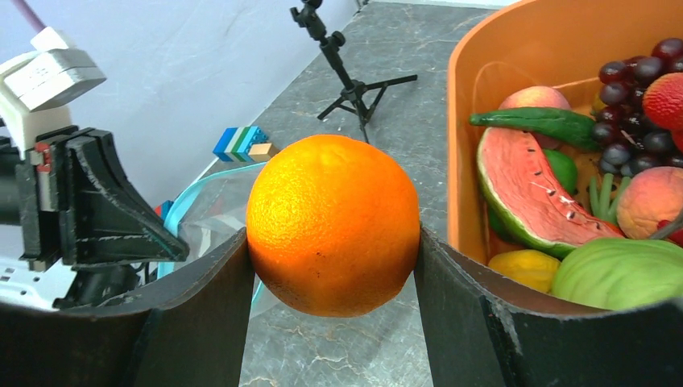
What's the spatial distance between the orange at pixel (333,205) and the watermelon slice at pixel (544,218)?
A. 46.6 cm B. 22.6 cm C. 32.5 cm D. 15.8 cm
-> B. 22.6 cm
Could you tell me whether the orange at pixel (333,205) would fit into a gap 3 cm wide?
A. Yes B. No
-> B. No
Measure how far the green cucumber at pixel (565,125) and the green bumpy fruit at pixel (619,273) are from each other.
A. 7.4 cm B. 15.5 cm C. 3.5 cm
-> B. 15.5 cm
